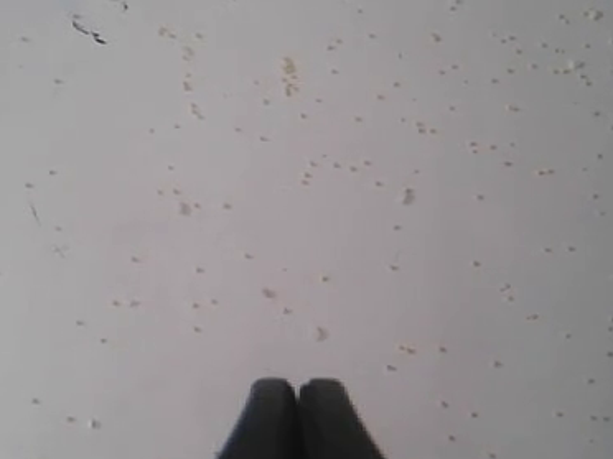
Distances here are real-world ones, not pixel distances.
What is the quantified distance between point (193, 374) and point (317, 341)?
0.044 m

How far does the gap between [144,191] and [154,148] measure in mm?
16

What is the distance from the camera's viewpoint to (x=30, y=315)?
0.277m

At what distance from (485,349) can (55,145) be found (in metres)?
0.169

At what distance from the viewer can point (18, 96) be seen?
0.947ft

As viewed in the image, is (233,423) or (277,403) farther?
(233,423)

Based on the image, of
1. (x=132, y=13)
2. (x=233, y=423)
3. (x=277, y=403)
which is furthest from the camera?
(x=132, y=13)

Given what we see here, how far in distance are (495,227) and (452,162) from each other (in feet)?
0.093

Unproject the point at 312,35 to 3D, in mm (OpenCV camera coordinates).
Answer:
(2, -73, 302)

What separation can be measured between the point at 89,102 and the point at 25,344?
0.289 ft

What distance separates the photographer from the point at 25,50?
292 mm

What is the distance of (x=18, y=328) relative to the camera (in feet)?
0.904

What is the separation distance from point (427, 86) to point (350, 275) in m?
0.077

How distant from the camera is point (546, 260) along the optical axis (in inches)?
11.63

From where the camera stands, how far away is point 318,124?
297 millimetres

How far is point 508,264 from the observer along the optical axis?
294mm

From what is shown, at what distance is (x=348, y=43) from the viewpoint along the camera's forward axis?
0.994 ft

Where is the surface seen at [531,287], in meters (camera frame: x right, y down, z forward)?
(0.080, 0.021, 0.293)

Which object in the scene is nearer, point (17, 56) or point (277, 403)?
point (277, 403)

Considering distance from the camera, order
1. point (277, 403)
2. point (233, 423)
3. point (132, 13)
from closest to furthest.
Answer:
point (277, 403), point (233, 423), point (132, 13)

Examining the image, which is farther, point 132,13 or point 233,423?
point 132,13

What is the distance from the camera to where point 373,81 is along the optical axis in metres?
0.301

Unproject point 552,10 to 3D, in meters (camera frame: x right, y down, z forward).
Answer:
(0.093, -0.083, 0.312)
